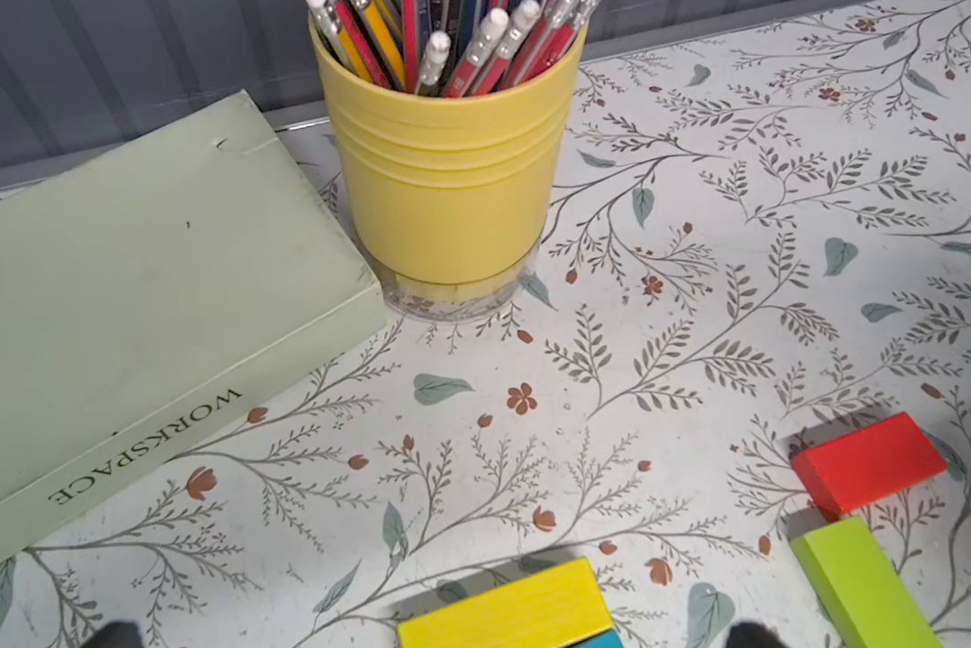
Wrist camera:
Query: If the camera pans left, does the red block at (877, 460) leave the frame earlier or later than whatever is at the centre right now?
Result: earlier
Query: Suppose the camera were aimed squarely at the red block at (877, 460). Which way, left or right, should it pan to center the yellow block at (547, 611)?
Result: left
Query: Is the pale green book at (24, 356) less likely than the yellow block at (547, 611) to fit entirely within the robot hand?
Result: yes
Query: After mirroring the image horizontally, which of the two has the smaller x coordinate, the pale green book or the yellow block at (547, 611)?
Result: the yellow block
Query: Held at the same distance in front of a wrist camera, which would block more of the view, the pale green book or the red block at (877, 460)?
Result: the pale green book
